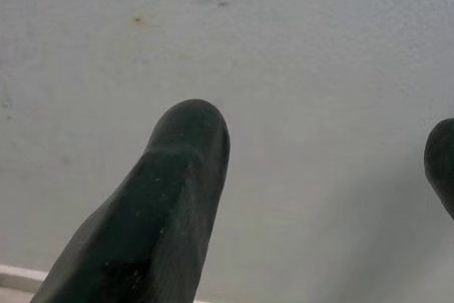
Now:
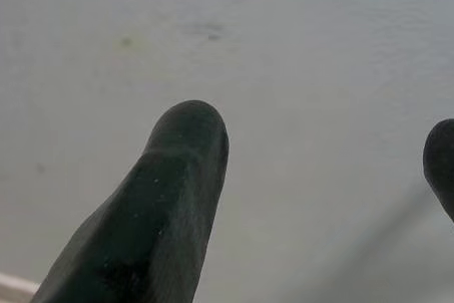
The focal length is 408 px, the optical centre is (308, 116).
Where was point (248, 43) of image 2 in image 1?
[258, 7]
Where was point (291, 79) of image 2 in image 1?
[304, 39]
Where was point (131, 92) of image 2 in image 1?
[147, 72]
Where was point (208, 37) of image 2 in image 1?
[218, 5]
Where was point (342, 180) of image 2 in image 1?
[363, 138]
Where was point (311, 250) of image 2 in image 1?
[337, 214]
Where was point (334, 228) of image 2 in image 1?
[359, 188]
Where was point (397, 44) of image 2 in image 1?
out of view
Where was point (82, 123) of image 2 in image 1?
[101, 110]
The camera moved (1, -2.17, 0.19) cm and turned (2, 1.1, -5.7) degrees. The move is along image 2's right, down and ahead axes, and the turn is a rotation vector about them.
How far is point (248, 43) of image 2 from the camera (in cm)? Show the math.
Match in image 1: (258, 7)
Lens distortion: small
Corrected for the turn = (258, 7) rotated by (-2, -1.1, 5.7) degrees = (261, 17)
Disparity in y = 17 - 43 = -26 px
Pixels from centre = 17 - 116 = -99 px
Depth = (focal length * move down - pixels from centre * move ahead) / disparity = (408 * (-2.17) - (-99) * 0.19) / (-26) = (-885.36 - (-18.81)) / (-26) = -866.55 / (-26) = 33.3 cm
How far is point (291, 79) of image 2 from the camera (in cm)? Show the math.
Match in image 1: (304, 39)
Lens distortion: small
Corrected for the turn = (304, 39) rotated by (-2, -1.1, 5.7) degrees = (303, 53)
Disparity in y = 53 - 79 = -26 px
Pixels from centre = 53 - 116 = -63 px
Depth = (focal length * move down - pixels from centre * move ahead) / disparity = (408 * (-2.17) - (-63) * 0.19) / (-26) = (-885.36 - (-11.97)) / (-26) = -873.39 / (-26) = 33.6 cm
